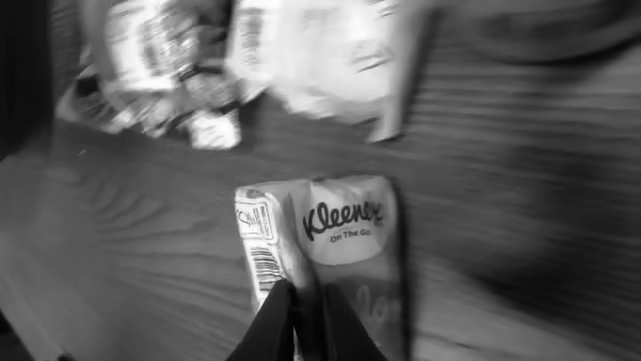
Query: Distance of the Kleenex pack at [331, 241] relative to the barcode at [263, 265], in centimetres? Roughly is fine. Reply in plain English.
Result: Straight line: 2 centimeters.
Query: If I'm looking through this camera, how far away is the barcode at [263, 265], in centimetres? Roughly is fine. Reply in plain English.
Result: Somewhere near 9 centimeters.
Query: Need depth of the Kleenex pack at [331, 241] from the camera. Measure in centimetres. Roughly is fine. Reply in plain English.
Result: That's 9 centimeters.
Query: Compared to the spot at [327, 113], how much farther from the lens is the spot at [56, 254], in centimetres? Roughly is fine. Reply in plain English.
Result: Close to 21 centimeters.
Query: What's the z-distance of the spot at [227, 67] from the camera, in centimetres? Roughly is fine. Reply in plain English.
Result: 14 centimeters from the camera.
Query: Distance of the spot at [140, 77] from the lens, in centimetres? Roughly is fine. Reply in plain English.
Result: Its depth is about 16 centimeters.
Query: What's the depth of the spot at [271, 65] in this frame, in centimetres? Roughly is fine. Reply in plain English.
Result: About 12 centimeters.
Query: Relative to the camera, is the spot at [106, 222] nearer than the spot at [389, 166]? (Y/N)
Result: N.
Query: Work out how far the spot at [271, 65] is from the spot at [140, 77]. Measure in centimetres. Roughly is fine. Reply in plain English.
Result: 8 centimeters or so.
